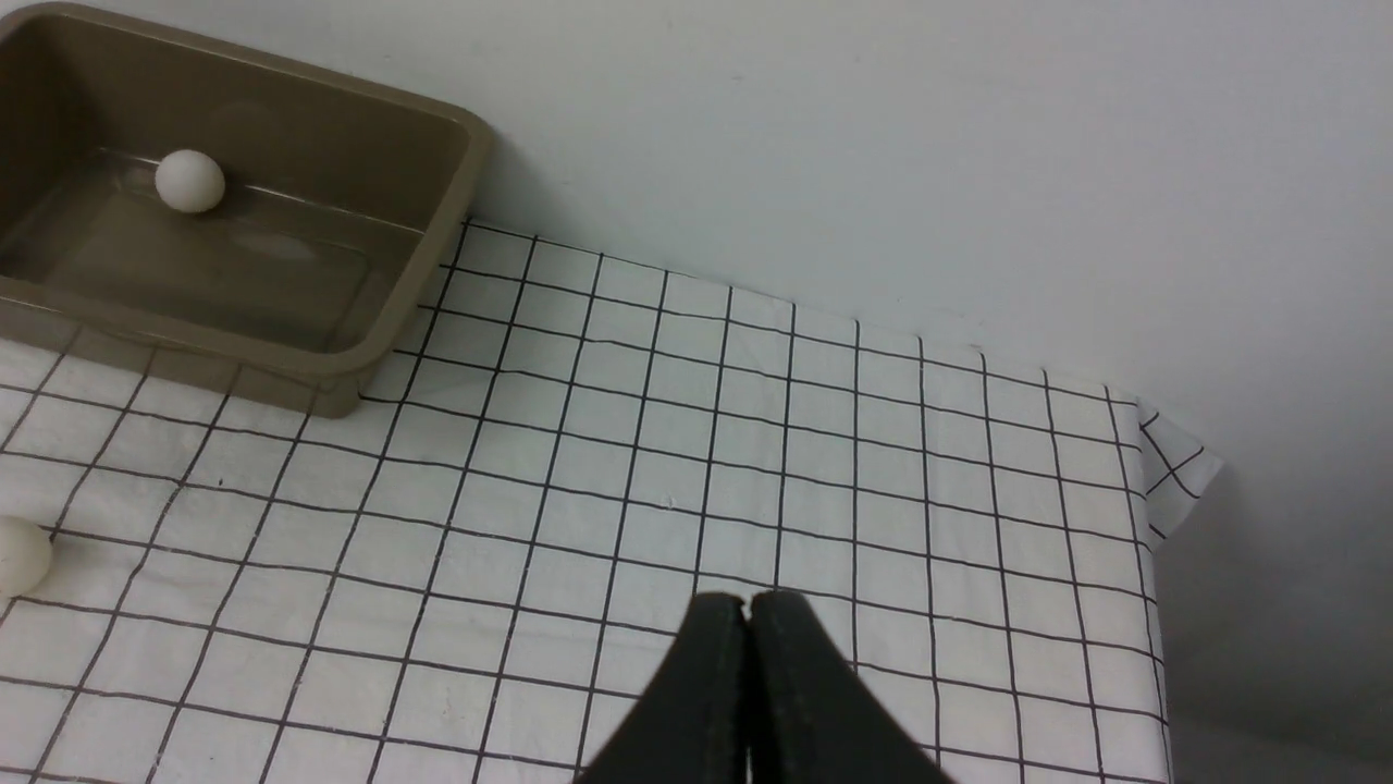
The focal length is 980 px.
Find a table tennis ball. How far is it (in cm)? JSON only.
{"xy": [190, 183], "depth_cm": 63.3}
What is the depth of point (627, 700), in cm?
51.8
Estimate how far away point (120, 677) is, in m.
0.47
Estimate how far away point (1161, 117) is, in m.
0.56
